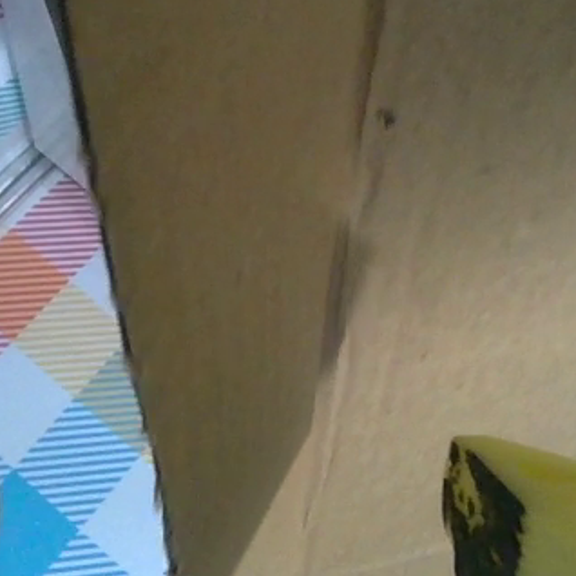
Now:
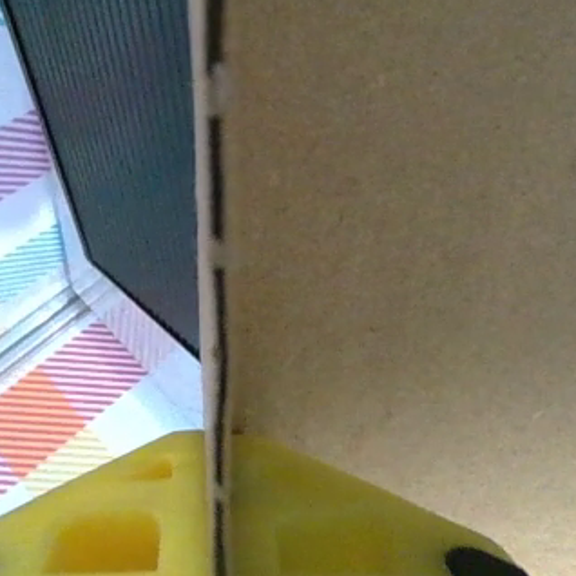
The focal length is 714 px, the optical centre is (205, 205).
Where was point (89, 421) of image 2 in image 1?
[71, 276]
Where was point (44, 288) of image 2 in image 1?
[7, 149]
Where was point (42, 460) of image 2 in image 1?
[31, 320]
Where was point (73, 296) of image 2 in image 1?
[37, 154]
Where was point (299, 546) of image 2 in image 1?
on the gripper
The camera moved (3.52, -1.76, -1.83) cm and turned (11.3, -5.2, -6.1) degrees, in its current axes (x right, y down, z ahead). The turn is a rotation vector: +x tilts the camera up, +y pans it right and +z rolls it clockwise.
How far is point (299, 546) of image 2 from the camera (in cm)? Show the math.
Match in image 1: it moves with the camera, so can't triangulate
Depth: about 6.9 cm
